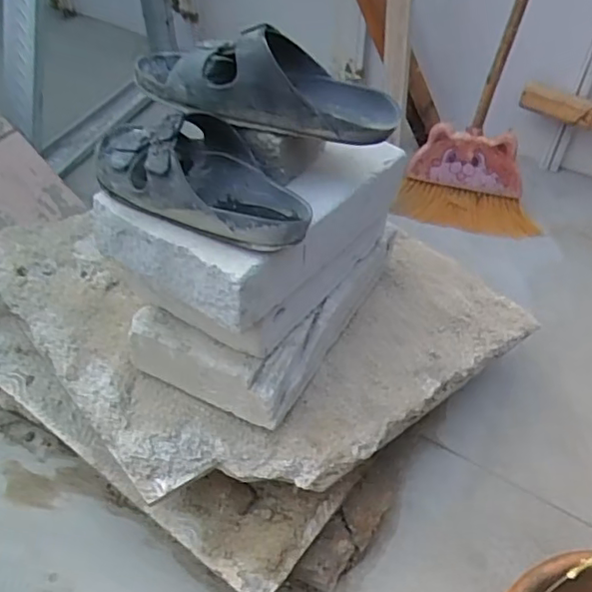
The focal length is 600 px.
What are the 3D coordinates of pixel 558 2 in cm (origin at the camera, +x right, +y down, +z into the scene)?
(48.2, -53.7, 111.7)

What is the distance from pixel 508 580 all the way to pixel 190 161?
650mm

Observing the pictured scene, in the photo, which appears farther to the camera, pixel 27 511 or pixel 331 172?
pixel 27 511

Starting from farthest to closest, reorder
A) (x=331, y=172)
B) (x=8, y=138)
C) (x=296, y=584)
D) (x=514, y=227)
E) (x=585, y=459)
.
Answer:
1. (x=514, y=227)
2. (x=8, y=138)
3. (x=585, y=459)
4. (x=296, y=584)
5. (x=331, y=172)

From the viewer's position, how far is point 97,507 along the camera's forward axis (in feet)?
2.682

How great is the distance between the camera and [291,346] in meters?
0.669

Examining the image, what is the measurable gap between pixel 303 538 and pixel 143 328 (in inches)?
12.42

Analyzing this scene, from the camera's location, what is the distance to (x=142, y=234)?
569mm

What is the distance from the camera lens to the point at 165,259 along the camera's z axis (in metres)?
0.570

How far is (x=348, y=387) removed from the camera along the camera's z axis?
73.1 centimetres

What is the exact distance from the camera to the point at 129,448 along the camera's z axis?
66.5cm

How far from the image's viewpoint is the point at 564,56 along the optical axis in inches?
48.22

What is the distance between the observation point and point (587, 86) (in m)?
1.197

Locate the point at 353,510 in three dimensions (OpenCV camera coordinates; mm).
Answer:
(75, 278, 762)

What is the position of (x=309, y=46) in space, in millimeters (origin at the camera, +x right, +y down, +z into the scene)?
(37, -662, 1619)

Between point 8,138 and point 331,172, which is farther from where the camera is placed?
point 8,138

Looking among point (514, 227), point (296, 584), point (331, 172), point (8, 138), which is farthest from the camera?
point (514, 227)

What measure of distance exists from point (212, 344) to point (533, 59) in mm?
944

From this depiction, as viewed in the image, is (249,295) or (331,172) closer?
(249,295)

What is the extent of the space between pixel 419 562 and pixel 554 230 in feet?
2.562

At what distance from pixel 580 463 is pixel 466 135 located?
63.8 cm

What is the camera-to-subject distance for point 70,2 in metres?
1.750

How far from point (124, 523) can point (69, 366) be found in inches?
9.30
